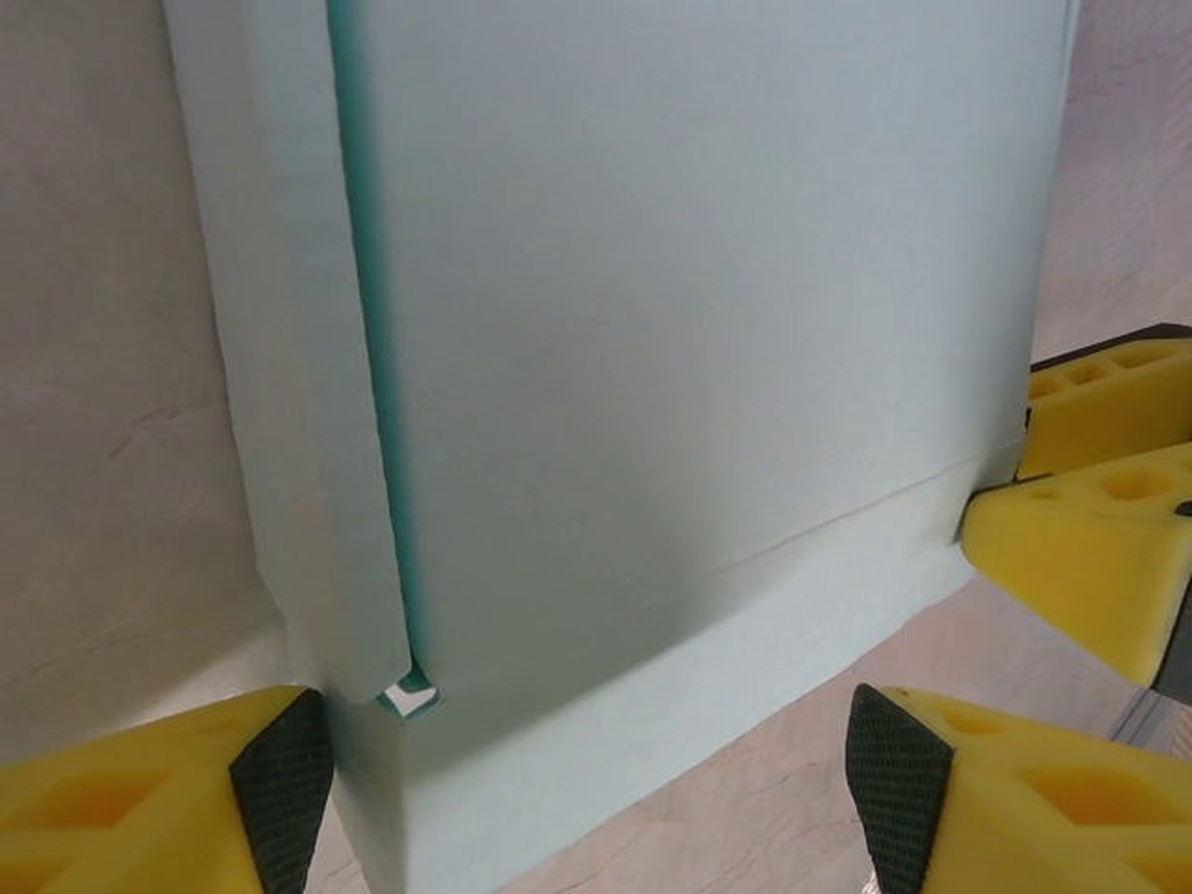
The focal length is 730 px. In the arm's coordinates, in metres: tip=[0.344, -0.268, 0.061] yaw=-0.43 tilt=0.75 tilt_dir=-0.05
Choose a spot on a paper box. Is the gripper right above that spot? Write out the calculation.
Paper box: pixel (708, 336)
Going straight down, the gripper lands at: (578, 718)
Gap right in the image ≈ 0.016 m
Gap up in the image ≈ 0.048 m
Image right, in the arm's axes = (cos(yaw), sin(yaw)) = (cos(-0.43), sin(-0.43)) = (0.909, -0.417)
Image up, in the arm's axes = (-sin(yaw), cos(yaw)) = (0.417, 0.909)
Move = gap right * image right + gap up * image up = 0.016 * (0.909, -0.417) + 0.048 * (0.417, 0.909) = (0.035, 0.037) m
Goal = tip + move = (0.344, -0.268) + (0.035, 0.037) = (0.379, -0.231) m
Length of the move = sqrt(0.035^2 + 0.037^2) = 0.051 m
Lined up (within 0.02 m)? 0.051 >= 0.02, so no
